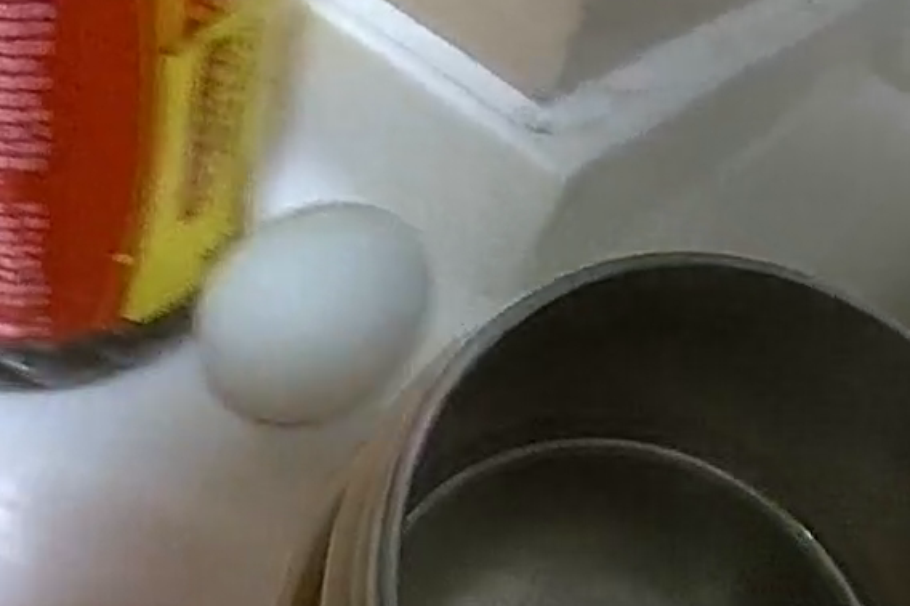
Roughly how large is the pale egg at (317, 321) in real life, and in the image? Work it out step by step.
Actual size ≈ 4.6 cm
Edge pixels: (286, 211), (344, 415)
Apparent size = √((344 − 286)² + (415 − 211)²) = 212 px
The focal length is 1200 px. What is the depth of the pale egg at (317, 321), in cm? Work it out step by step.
Depth = focal length × actual size / apparent size = 1200 × 4.6 / 212 = 26.0 cm
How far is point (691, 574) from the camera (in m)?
0.196
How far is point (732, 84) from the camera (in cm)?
31.8
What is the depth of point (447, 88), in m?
0.271
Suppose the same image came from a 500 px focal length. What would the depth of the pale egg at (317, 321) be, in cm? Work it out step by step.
Depth = focal length × actual size / apparent size = 500 × 4.6 / 212 = 10.8 cm
